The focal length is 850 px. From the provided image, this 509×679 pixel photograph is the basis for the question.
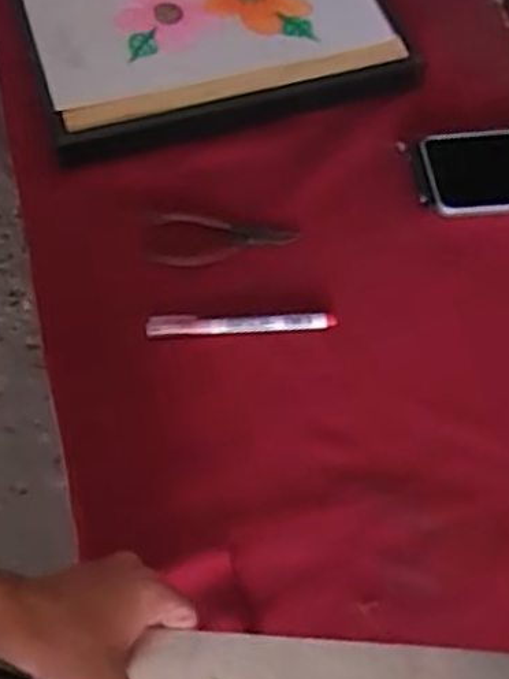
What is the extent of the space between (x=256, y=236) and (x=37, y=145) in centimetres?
19.2

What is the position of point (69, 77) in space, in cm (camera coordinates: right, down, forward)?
(-15.4, -21.7, 67.7)

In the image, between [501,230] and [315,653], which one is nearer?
[315,653]

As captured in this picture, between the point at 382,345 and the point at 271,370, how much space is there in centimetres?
8.6

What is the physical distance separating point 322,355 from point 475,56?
32.3cm

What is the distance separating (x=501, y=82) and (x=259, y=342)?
33.3 centimetres

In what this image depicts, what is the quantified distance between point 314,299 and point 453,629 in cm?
23.8

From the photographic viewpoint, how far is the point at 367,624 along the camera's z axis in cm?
57.6

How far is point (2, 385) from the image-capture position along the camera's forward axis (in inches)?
57.04

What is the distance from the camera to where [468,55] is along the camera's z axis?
753 millimetres

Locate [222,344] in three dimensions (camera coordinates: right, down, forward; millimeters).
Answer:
(-24, 2, 634)

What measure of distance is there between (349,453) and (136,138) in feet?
0.98

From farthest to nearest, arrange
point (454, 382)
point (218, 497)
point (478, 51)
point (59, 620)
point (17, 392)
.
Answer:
point (17, 392) > point (478, 51) > point (454, 382) > point (218, 497) > point (59, 620)

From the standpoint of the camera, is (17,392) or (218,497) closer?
(218,497)

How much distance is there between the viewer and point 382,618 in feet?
1.90

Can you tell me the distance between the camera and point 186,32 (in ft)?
2.39

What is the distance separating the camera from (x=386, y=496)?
2.013 ft

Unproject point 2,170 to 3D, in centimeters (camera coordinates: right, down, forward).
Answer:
(-49.5, -33.0, 161.3)

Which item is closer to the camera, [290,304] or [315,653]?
[315,653]

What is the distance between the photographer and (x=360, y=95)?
2.404 feet

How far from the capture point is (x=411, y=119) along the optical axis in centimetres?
72.5

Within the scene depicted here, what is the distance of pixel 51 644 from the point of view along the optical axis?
47.2cm

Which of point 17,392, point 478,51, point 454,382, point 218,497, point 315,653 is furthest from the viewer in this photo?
point 17,392
